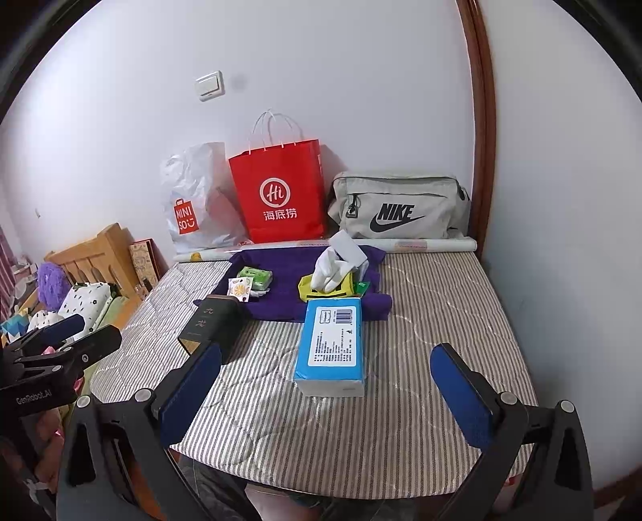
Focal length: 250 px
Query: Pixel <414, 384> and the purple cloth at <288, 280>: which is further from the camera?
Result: the purple cloth at <288, 280>
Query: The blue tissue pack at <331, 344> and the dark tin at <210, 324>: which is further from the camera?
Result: the dark tin
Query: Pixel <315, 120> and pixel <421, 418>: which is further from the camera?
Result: pixel <315, 120>
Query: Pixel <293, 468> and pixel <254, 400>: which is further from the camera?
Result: pixel <254, 400>
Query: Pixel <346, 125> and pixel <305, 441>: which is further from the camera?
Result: pixel <346, 125>
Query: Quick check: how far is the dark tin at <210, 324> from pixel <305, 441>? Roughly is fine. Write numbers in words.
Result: twenty-five centimetres
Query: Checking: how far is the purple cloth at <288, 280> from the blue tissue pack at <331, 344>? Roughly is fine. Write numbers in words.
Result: twenty-six centimetres
